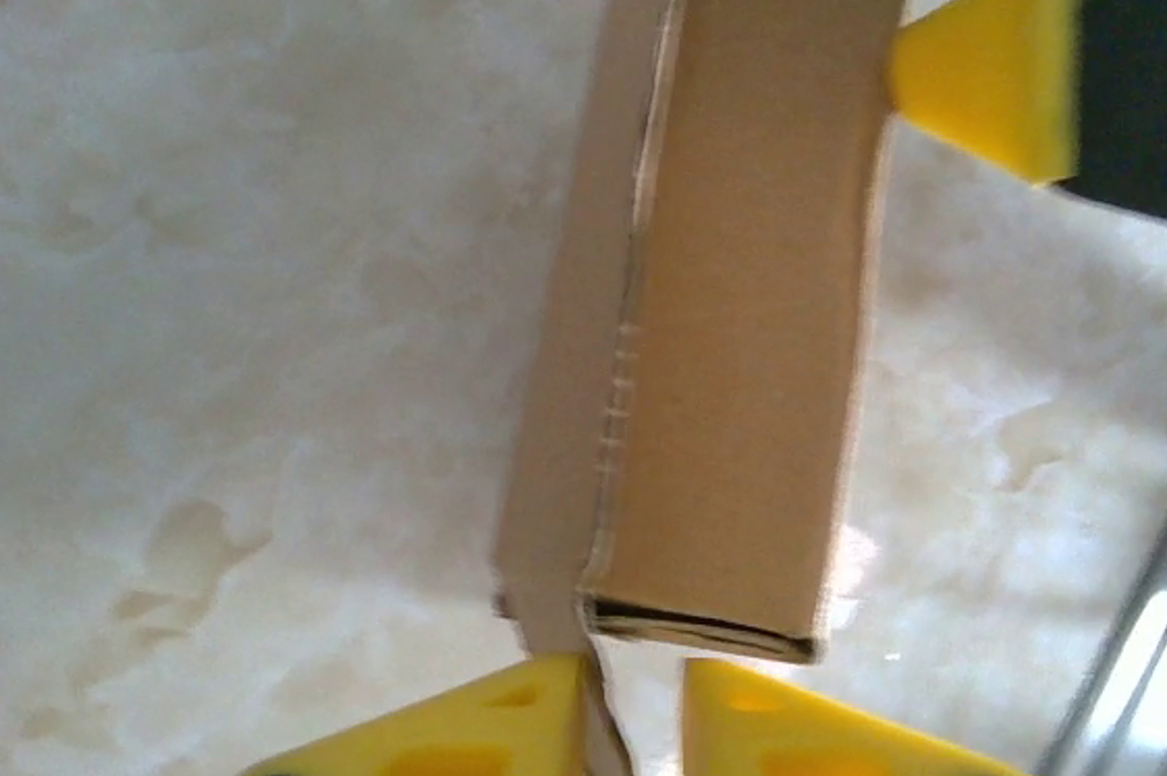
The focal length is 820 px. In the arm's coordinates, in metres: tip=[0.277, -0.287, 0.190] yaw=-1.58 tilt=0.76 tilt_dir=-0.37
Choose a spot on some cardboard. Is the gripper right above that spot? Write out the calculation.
Cardboard: pixel (675, 486)
Spot straight below the gripper: (457, 635)
Error right in the image ≈ 0.013 m
Error up in the image ≈ 0.027 m
Image right, in the arm's axes = (cos(yaw), sin(yaw)) = (cos(-1.58), sin(-1.58)) = (-0.009, -1.000)
Image up, in the arm's axes = (-sin(yaw), cos(yaw)) = (1.000, -0.009)
Move = error right × image right + error up × image up = 0.013 × (-0.009, -1.000) + 0.027 × (1.000, -0.009) = (0.027, -0.013) m
New position = tip + move = (0.277, -0.287) + (0.027, -0.013) = (0.304, -0.300) m
Length of the move = √(0.027² + (-0.013)²) = 0.030 m
Lined up (within 0.02 m)? 0.030 ≥ 0.02, so no
